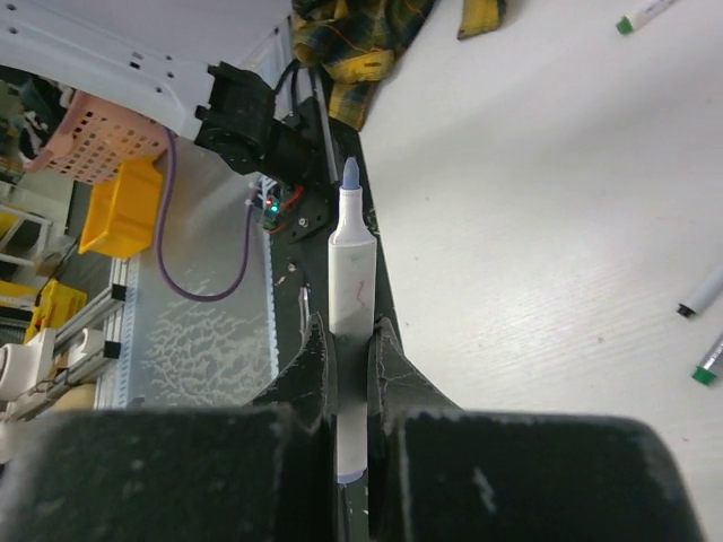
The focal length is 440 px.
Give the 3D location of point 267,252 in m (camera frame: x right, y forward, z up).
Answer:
(-0.116, 0.545, 0.025)

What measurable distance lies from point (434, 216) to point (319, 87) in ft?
0.93

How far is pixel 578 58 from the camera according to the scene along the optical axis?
0.35 metres

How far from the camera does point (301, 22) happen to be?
0.56 metres

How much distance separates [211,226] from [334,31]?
1.055 feet

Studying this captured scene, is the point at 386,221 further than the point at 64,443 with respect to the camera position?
Yes

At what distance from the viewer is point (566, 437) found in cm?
3.4

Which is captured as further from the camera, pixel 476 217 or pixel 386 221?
pixel 386 221

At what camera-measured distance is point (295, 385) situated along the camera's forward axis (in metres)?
0.09

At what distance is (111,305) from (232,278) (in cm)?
34.8

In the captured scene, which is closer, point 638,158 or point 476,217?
point 638,158

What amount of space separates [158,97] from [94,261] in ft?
11.70

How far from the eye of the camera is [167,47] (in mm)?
698

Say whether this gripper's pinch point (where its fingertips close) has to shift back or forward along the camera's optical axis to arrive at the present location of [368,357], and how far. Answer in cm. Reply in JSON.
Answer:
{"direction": "back", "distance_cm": 4.5}

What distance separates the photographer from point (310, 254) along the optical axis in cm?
49.0

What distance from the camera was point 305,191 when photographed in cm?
51.5

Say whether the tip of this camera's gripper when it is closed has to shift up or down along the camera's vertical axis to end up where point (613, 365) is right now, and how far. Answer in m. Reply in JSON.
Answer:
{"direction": "down", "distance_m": 0.042}

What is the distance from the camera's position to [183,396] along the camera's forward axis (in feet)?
1.89

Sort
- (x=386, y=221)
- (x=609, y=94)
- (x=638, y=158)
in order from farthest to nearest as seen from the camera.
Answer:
(x=386, y=221) > (x=609, y=94) > (x=638, y=158)

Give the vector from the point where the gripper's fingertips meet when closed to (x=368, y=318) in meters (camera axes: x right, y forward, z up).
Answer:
(0.004, -0.028, 0.004)

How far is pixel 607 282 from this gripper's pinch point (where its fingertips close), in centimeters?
22.2

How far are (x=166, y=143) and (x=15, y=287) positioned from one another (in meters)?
3.63

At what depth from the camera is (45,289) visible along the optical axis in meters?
3.15

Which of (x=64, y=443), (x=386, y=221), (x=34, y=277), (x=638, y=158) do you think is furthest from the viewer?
(x=34, y=277)

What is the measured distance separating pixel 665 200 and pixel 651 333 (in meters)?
0.09

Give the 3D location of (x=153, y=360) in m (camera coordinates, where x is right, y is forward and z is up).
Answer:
(-0.311, 0.654, -0.132)

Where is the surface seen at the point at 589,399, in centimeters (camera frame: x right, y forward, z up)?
(14.7, 28.2, -8.2)
